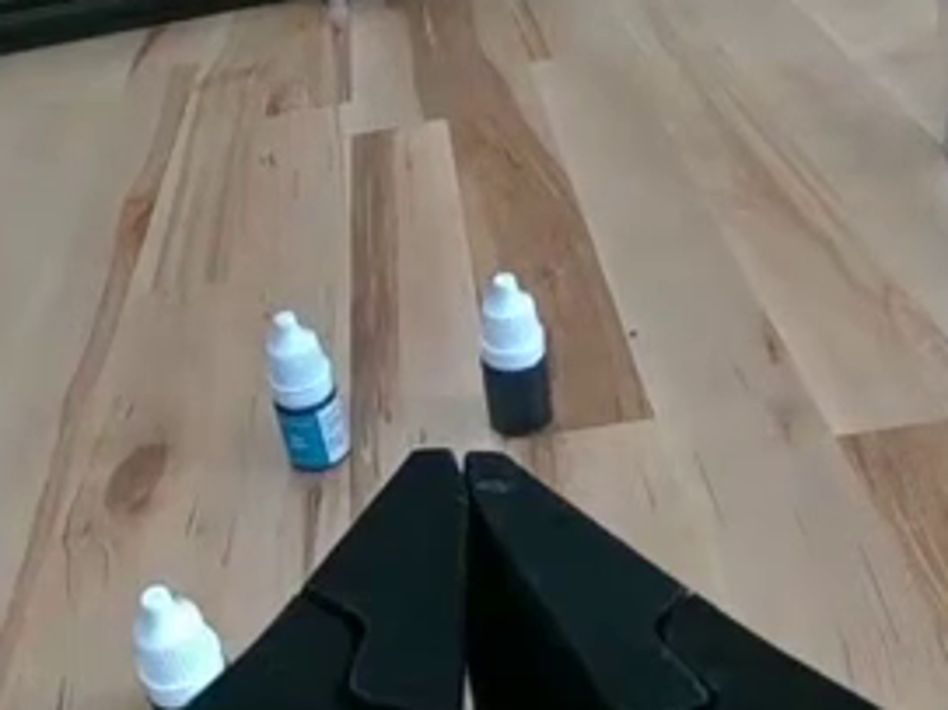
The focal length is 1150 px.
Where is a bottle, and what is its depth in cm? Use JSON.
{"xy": [309, 403], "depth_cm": 32.3}
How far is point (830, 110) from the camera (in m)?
0.460
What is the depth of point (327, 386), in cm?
32.5
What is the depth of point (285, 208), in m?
0.480
